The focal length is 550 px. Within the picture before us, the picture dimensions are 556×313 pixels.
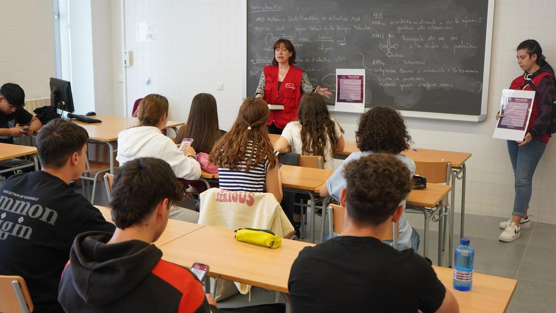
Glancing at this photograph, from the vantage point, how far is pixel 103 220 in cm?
218

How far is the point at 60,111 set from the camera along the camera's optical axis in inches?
254

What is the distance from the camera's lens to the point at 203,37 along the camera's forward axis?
6938 mm

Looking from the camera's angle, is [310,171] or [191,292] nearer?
[191,292]

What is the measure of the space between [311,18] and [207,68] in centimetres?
155

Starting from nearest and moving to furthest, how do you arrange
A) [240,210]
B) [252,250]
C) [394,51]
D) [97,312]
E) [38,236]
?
1. [97,312]
2. [38,236]
3. [252,250]
4. [240,210]
5. [394,51]

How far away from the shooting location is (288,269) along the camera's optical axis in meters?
2.32

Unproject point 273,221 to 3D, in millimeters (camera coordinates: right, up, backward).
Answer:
(-28, -370, -3107)

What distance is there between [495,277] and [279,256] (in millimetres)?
908

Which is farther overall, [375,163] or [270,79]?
[270,79]

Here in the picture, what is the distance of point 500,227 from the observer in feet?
17.3

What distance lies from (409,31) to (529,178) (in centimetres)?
188

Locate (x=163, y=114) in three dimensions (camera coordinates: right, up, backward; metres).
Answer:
(-0.78, 0.28, -3.72)

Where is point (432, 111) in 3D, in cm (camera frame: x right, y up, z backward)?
(161, 46, -570)

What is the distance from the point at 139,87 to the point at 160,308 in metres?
6.37

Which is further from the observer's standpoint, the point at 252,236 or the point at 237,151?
the point at 237,151

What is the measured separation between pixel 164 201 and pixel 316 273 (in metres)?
0.49

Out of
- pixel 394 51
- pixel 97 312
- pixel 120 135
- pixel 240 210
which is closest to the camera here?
pixel 97 312

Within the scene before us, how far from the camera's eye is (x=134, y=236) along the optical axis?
1598 mm

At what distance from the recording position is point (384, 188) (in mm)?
1597

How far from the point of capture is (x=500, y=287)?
2.15 m

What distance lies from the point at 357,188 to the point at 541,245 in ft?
12.8

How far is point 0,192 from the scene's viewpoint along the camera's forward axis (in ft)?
7.22
